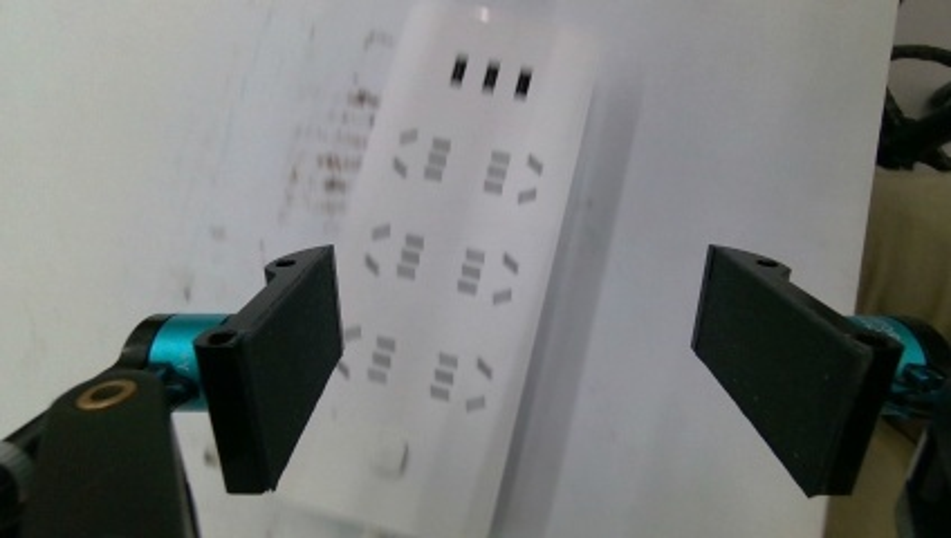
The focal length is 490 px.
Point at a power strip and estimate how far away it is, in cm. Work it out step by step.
Position in the image: (463, 184)
Edges: (339, 246), (544, 296)
Size in the image = √((544 − 339)² + (296 − 246)²) = 211 px
Physical size ≈ 8.5 cm
Depth = focal length × physical size / size in the image = 490 × 8.5 / 211 = 19.7 cm
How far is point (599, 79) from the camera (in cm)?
23.3
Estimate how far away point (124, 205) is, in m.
0.237
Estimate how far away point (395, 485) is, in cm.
18.1
